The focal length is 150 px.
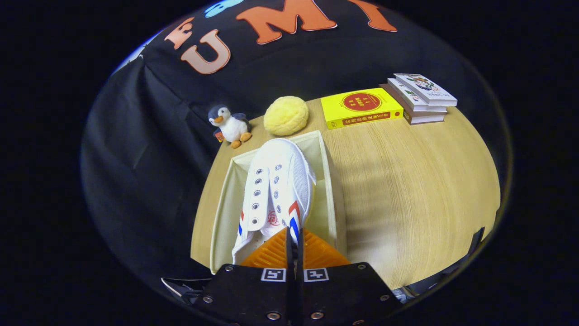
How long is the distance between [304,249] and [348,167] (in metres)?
0.295

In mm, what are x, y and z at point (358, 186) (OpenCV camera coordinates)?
(146, 45, 312)

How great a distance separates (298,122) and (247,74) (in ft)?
1.542

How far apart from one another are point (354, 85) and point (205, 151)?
104.8 cm

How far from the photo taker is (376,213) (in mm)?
257

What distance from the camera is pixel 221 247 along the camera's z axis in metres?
0.185

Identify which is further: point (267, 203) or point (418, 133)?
point (418, 133)

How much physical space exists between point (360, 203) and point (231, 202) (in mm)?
262

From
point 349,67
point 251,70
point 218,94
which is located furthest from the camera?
point 218,94

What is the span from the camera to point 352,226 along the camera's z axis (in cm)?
26.4

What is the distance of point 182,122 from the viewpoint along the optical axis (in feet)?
2.489

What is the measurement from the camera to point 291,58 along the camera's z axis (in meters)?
0.478

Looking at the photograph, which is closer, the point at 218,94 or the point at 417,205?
the point at 417,205

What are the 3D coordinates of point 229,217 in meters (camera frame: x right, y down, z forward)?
(-0.117, 0.099, 0.237)

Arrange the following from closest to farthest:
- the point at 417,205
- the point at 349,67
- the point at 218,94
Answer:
the point at 417,205 < the point at 349,67 < the point at 218,94

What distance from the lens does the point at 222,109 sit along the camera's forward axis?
50.0 cm

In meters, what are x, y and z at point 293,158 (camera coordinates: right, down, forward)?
(-0.001, -0.013, 0.164)

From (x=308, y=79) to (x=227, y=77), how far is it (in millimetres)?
432

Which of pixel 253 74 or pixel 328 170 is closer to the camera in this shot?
pixel 328 170

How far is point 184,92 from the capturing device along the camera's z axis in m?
0.658

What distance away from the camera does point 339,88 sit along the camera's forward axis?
59.0cm

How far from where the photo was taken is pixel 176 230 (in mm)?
627

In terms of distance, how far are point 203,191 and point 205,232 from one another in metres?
0.211
